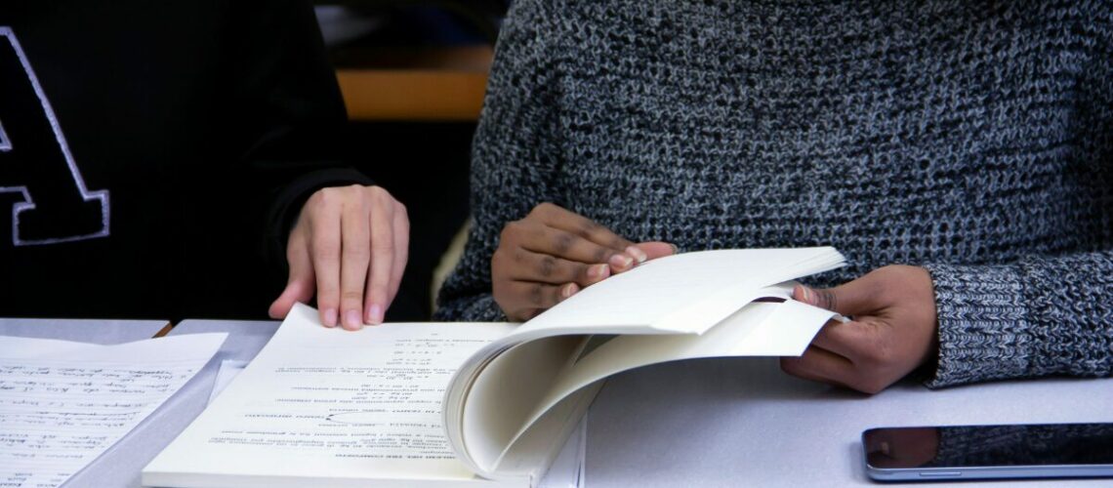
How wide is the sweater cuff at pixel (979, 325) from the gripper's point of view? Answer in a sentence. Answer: It's about 7.5cm across.
